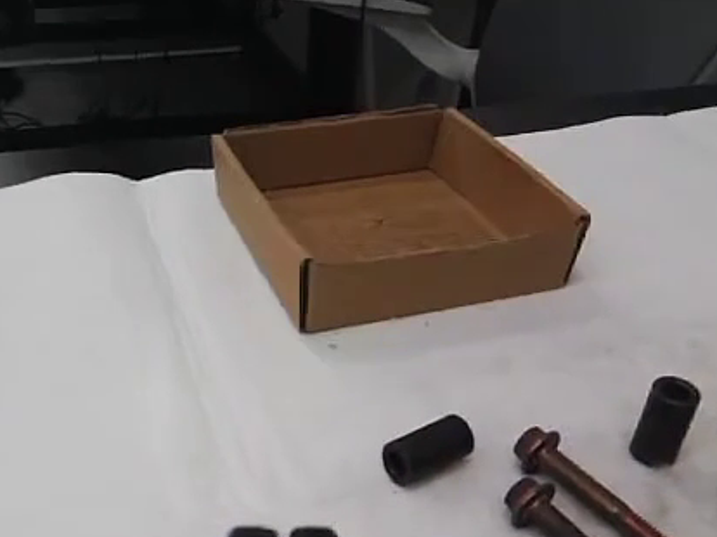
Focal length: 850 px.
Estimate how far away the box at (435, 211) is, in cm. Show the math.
Physical size ≈ 16.8 cm
Edges: (239, 235), (567, 195)
Size in pixels = sqrt((567 - 239)^2 + (235 - 195)^2) = 330 px
Distance from the camera = focal length * physical size / size in pixels = 850 * 16.8 / 330 = 43.3 cm
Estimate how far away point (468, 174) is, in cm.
50.4
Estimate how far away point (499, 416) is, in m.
0.355
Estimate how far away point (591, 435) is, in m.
0.347
